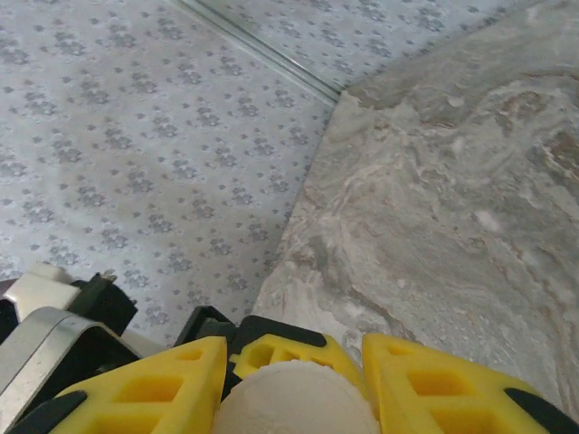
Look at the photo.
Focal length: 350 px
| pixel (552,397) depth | 0.240 meters |
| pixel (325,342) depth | 0.141 meters |
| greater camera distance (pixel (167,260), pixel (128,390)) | Pixel (167,260) |
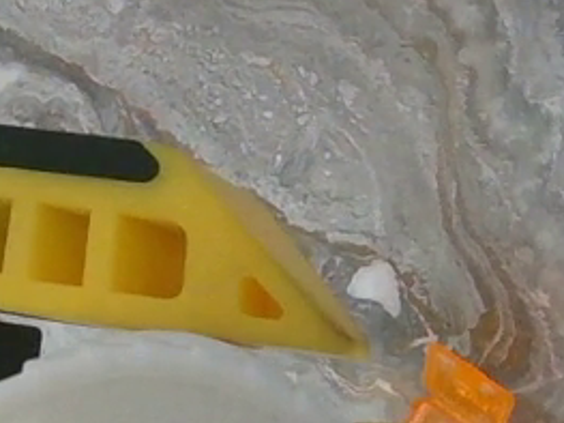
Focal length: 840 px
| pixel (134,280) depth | 0.115 meters |
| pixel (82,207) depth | 0.114 meters |
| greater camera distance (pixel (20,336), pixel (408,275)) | Pixel (408,275) |
